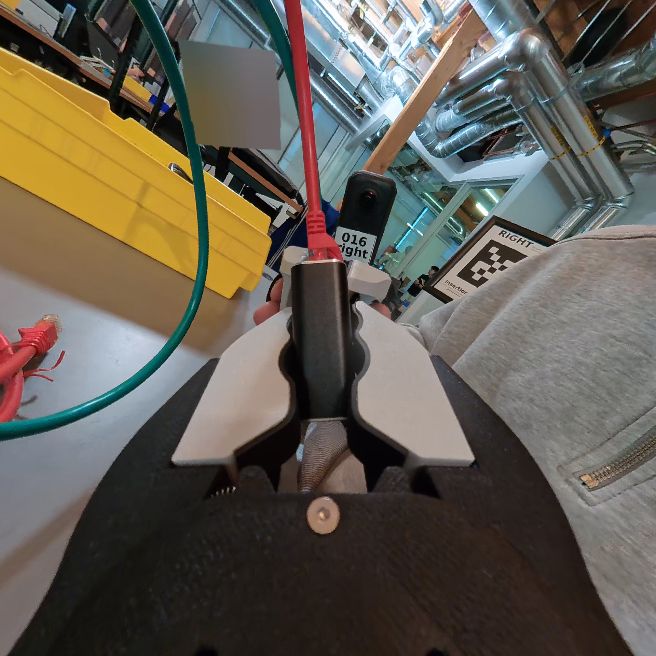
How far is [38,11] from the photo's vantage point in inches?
128.73

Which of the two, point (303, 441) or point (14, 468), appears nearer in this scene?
point (14, 468)

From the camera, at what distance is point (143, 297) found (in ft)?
0.860

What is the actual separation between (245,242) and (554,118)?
2894 mm

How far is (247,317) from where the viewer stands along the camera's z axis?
366mm

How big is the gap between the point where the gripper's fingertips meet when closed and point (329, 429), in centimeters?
13.9

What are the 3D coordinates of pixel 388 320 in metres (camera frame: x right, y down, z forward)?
(0.025, -0.003, 0.112)

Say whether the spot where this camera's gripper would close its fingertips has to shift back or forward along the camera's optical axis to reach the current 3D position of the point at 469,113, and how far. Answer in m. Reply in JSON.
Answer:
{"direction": "forward", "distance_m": 2.506}

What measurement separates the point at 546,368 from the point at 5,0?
3288mm

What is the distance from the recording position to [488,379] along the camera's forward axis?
265mm

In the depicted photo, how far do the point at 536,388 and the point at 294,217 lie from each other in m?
1.691

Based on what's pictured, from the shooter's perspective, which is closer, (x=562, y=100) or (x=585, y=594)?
(x=585, y=594)

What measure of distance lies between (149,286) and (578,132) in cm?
303.9

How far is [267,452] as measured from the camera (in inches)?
2.70

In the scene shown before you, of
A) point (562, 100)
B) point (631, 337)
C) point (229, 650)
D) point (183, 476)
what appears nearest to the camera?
point (229, 650)

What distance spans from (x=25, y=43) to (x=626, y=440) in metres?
3.215

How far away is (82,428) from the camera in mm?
143

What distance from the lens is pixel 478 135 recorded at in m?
3.044

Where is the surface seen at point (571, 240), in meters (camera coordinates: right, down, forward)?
(0.274, -0.099, 0.310)

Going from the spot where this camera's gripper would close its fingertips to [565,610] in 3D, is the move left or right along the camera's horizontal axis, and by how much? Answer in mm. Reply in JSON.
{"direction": "right", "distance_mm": 38}

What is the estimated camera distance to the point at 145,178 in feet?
0.936

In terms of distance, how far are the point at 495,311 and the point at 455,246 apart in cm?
474.5

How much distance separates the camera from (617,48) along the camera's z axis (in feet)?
6.840

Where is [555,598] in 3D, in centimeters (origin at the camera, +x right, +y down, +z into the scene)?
(3.6, 4.2, 4.3)

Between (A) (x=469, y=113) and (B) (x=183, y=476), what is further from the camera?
(A) (x=469, y=113)

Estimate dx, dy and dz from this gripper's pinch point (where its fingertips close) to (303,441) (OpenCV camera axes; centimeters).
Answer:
(-1.9, 10.7, 9.2)

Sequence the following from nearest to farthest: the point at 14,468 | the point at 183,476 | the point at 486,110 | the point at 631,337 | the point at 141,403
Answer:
1. the point at 183,476
2. the point at 14,468
3. the point at 141,403
4. the point at 631,337
5. the point at 486,110
